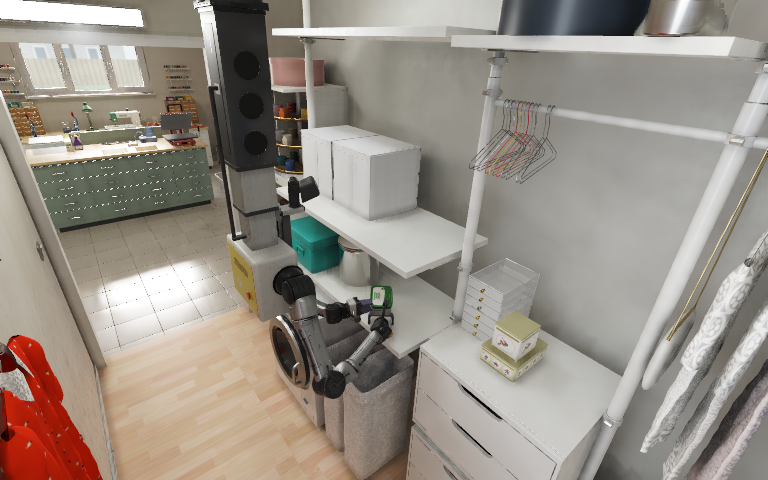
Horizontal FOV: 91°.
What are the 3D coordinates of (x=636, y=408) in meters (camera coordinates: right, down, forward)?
(1.046, 0.698, 1.570)

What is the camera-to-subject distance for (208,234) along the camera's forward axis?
4.712m

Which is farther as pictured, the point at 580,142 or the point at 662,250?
the point at 580,142

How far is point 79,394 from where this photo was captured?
1.884 metres

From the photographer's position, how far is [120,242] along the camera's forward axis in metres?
4.443

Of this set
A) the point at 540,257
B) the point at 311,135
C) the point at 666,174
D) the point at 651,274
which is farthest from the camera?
the point at 311,135

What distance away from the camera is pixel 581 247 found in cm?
157.5

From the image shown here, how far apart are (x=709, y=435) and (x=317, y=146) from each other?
2116mm

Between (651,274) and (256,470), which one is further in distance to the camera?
(256,470)

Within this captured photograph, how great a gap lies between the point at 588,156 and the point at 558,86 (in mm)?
298

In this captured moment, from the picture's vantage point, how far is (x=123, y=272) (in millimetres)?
3881

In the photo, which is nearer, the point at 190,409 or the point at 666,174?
the point at 666,174

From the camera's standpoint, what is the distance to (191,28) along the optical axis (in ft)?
7.633

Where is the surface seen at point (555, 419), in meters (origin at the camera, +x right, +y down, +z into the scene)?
(0.584, 0.611, 1.290)

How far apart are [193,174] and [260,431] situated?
13.170ft

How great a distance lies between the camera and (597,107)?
1.391m

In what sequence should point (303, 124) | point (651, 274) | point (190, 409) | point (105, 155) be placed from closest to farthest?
point (651, 274), point (190, 409), point (303, 124), point (105, 155)

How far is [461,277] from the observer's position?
164.3 cm

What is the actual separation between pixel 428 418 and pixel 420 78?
1690mm

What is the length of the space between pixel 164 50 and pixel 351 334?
6.642 meters

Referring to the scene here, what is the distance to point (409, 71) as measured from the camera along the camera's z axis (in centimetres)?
207.1

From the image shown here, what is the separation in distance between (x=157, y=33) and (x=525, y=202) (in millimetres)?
2295

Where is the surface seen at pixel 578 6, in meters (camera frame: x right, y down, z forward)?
(0.420, -0.504, 0.817)
